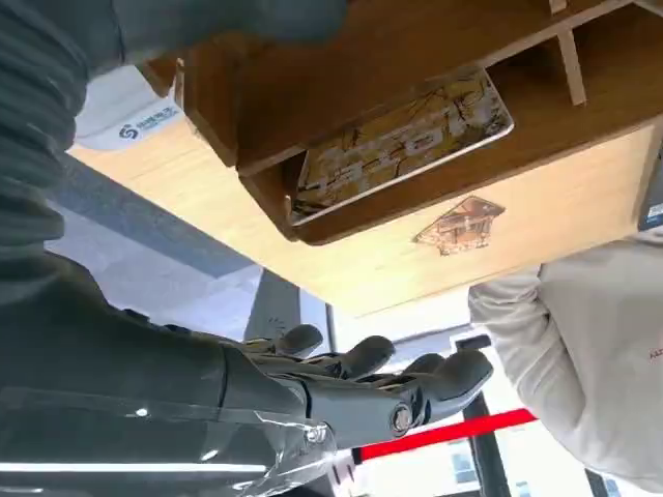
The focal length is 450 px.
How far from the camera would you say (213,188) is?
35.1 centimetres

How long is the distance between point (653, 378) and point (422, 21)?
0.759 m

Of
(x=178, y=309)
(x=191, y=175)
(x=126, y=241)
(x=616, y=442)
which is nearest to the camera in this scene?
(x=191, y=175)

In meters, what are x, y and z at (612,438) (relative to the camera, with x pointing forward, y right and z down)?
(0.676, 0.451, 0.305)

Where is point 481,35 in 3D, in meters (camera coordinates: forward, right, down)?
(0.116, 0.040, -0.057)

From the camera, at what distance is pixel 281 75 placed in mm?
154

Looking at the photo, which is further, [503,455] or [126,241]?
[503,455]

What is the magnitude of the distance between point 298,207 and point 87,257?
6.879 ft

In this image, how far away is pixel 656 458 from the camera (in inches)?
24.82

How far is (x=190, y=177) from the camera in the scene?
1.099 ft

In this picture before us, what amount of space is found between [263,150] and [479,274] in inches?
19.31

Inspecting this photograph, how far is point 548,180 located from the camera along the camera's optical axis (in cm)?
39.2

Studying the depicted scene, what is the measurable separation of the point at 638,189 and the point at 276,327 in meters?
1.134

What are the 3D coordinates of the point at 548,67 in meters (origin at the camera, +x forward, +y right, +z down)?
(0.128, 0.065, -0.054)

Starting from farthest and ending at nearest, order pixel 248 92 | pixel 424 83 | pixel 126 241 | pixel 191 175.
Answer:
pixel 126 241 → pixel 191 175 → pixel 248 92 → pixel 424 83

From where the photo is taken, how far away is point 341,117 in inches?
5.12

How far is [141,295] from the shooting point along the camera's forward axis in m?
2.343

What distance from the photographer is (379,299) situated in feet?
1.993

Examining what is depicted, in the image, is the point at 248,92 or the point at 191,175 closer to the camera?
the point at 248,92

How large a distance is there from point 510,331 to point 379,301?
1.102ft

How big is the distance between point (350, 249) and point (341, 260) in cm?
2.5

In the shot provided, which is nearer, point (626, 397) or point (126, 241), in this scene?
point (626, 397)

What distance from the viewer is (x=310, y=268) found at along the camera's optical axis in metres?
0.490
